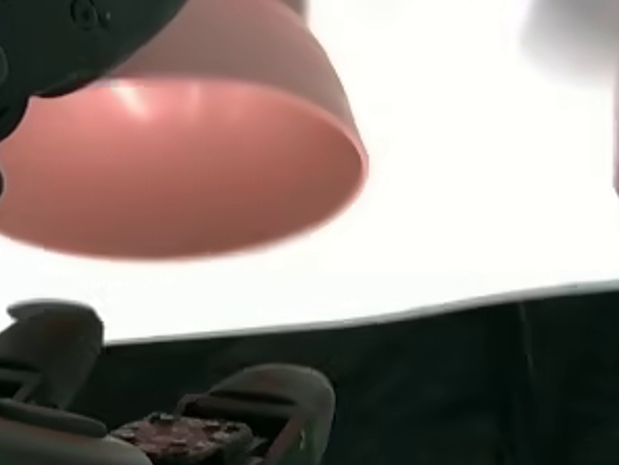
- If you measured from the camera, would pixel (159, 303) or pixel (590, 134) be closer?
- Pixel (590, 134).
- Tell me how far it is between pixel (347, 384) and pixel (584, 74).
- ~68.2 cm.
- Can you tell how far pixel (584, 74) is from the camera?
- ~31.9 cm.
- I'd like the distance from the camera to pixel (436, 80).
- ~30.9 cm.
